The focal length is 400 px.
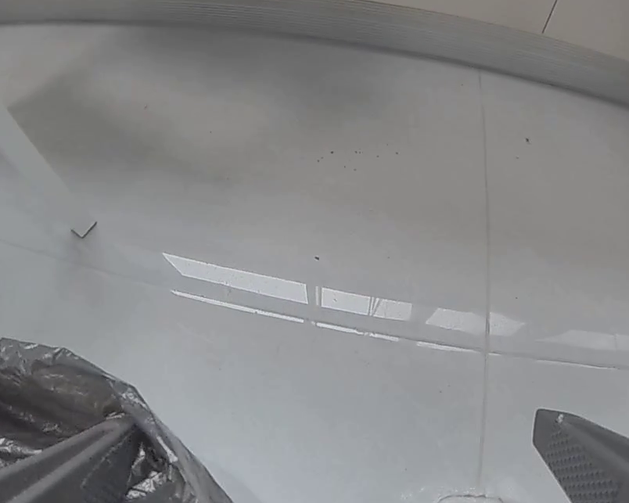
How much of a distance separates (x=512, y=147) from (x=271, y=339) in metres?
0.40

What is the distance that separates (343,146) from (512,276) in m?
0.26

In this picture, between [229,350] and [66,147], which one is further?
[66,147]

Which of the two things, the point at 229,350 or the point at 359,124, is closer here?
the point at 229,350

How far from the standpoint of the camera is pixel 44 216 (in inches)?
17.82

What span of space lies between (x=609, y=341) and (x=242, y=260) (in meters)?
0.41

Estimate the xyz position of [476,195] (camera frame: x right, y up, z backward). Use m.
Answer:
(0.197, 0.066, -0.467)

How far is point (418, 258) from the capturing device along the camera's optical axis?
42.8 centimetres

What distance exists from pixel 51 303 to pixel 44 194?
120 millimetres

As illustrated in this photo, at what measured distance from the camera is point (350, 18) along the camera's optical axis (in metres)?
0.56

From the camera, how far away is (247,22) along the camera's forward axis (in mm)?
612

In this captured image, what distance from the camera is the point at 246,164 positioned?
48.9cm

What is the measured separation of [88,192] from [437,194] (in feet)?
1.42

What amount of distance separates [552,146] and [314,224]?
14.25 inches

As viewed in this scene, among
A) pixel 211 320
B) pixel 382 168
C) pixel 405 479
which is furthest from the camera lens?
pixel 382 168

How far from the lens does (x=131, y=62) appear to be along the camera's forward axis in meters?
0.59

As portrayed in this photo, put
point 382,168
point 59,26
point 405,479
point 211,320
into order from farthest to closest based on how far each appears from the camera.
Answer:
point 59,26, point 382,168, point 211,320, point 405,479

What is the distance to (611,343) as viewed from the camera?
0.38 m

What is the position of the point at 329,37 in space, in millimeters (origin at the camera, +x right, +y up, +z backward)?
(23, 347, -608)

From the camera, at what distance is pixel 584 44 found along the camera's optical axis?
444 millimetres

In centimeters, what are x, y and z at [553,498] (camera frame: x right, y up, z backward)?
(21.8, -23.3, -31.0)

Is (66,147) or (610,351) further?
(66,147)

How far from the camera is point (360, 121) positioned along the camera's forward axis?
524mm
